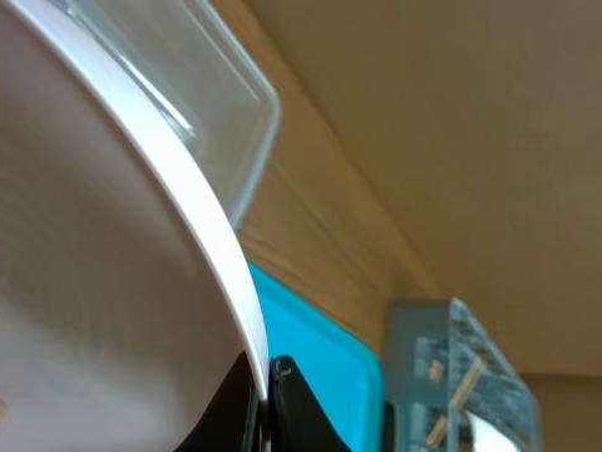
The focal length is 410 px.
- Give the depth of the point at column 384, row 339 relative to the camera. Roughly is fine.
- 65 cm.
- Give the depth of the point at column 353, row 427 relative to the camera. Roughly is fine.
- 54 cm.
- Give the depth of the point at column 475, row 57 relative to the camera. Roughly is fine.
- 52 cm.
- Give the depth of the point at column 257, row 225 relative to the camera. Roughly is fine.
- 46 cm.
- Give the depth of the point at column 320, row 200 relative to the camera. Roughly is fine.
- 58 cm.
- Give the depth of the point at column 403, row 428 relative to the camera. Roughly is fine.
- 56 cm.
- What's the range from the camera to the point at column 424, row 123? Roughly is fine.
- 61 cm.
